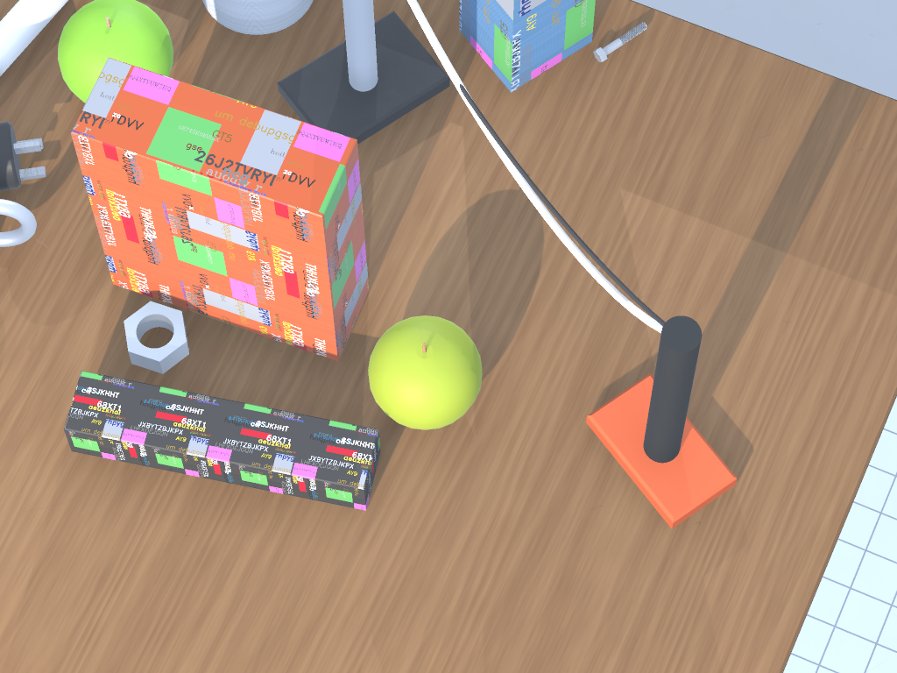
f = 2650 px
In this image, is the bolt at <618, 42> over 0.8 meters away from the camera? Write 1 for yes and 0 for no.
1
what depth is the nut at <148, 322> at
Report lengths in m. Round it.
1.7 meters
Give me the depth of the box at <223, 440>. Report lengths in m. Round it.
1.7 meters
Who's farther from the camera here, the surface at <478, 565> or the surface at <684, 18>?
the surface at <684, 18>
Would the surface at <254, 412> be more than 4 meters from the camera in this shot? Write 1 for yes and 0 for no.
0
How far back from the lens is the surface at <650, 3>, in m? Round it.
2.5 meters
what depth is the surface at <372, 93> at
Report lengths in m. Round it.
1.8 meters
